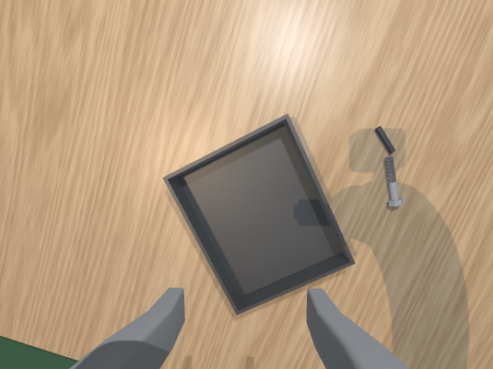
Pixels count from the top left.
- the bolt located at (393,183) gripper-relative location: right: 18.3 cm, up: 3.8 cm and forward: 27.6 cm
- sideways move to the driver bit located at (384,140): right: 17.0 cm
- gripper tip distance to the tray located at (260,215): 29.1 cm
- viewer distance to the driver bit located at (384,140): 39.8 cm
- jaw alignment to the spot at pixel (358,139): right: 13.9 cm and up: 9.4 cm
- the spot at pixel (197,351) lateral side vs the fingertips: left
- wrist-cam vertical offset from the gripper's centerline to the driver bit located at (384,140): up: 9.2 cm
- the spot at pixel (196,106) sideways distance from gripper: left: 7.0 cm
